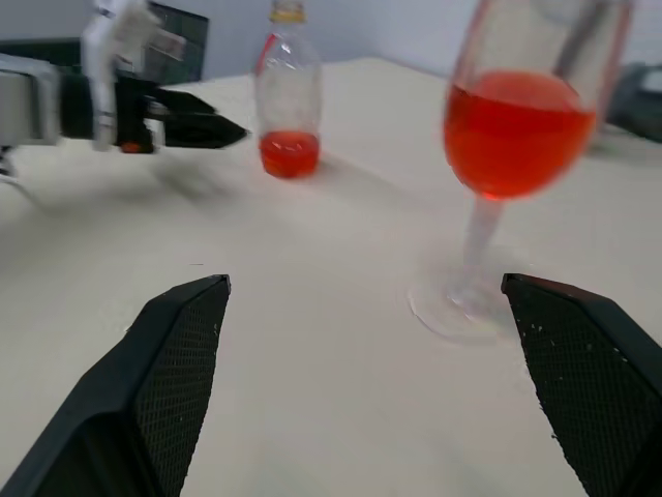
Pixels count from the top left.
width of the drink less than 2 cm? Return a boolean.
false
To head to the drink, should the bottle move down or up in the image?
down
